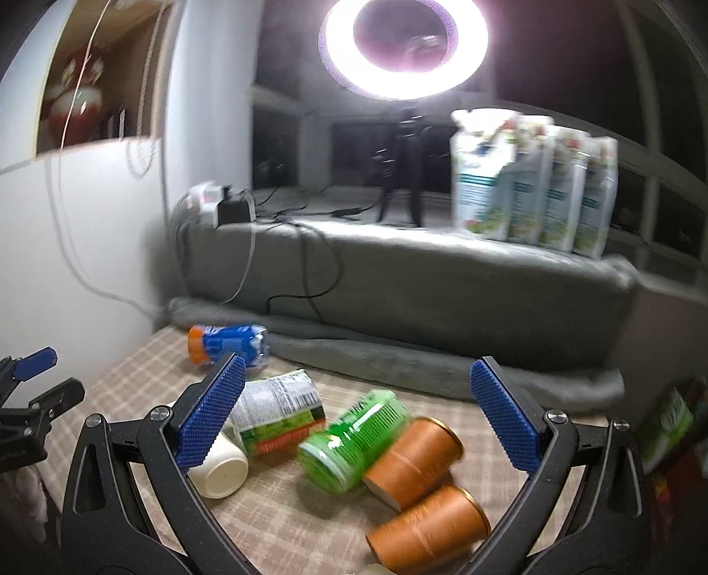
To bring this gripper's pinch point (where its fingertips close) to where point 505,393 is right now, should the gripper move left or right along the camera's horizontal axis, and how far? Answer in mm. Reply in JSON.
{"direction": "right", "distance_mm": 50}

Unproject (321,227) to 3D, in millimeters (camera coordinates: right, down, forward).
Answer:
(-52, -78, 398)

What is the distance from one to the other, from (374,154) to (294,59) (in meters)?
0.569

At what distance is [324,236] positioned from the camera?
1.246ft

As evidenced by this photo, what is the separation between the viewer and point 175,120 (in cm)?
42.9

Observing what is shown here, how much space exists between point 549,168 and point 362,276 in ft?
1.178

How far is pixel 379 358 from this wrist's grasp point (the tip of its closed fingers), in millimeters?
250

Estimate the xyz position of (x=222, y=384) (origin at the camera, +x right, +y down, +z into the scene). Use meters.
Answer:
(-0.050, 0.039, 0.087)

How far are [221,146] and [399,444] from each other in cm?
74.0

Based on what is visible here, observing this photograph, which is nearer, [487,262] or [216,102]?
[487,262]

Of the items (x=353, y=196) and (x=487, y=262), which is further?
(x=353, y=196)

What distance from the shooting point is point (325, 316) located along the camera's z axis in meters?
0.418

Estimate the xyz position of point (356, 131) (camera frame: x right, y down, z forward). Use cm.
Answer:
(0.3, -64.2, 105.9)

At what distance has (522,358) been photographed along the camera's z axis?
0.338m

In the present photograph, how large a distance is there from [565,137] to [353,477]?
22.45 inches

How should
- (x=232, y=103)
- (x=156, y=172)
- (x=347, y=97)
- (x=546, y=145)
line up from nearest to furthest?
(x=546, y=145), (x=156, y=172), (x=232, y=103), (x=347, y=97)

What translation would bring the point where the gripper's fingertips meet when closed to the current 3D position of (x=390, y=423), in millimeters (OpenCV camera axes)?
(35, 111, 122)

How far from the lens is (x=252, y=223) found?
0.432 metres

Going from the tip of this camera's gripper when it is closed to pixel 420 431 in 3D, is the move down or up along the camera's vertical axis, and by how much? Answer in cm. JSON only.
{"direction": "down", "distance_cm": 10.7}

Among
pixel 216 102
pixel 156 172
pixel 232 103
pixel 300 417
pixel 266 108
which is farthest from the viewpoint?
pixel 266 108

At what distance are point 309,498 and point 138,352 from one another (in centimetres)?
41.1

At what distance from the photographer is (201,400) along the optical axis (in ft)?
0.241

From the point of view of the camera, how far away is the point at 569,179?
0.327 meters

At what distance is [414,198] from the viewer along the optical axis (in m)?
0.414

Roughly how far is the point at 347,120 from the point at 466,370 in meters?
1.071

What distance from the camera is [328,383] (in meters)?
0.371
